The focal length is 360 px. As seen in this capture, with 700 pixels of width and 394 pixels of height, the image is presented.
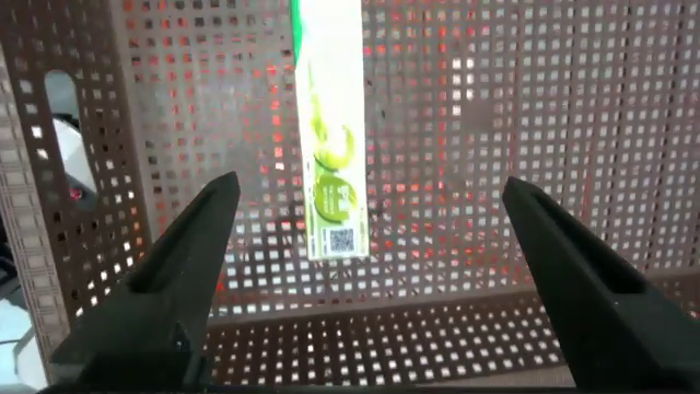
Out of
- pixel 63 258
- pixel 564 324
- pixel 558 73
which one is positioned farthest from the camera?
pixel 558 73

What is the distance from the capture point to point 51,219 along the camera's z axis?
185mm

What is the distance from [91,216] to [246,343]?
13.4 cm

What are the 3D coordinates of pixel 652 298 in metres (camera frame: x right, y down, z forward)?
(0.065, 0.022, 0.075)

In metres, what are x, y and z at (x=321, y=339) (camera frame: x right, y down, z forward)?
(-0.020, 0.105, 0.264)

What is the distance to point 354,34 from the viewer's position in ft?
0.664

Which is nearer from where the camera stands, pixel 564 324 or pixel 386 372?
pixel 564 324

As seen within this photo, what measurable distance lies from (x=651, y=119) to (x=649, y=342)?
300mm

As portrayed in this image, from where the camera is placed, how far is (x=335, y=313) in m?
0.285

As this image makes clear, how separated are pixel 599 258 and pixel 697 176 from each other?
12.55 inches

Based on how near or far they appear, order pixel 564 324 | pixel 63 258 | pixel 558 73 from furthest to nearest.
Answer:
pixel 558 73
pixel 63 258
pixel 564 324

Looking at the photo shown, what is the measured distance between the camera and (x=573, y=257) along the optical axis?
8.7cm

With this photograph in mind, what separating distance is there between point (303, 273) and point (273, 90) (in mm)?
138

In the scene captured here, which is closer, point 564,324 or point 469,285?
point 564,324

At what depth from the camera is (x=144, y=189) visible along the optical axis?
0.256 m

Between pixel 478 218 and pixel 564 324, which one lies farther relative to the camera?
pixel 478 218

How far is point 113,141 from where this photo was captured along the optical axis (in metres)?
0.231

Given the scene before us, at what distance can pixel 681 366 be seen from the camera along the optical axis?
0.200 feet

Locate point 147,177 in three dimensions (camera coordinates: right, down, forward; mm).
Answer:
(-143, -14, 254)

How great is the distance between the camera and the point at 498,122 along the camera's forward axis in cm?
27.3

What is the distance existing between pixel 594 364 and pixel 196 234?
9.8 cm

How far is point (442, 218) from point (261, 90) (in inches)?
6.50

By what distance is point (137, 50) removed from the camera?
0.777ft
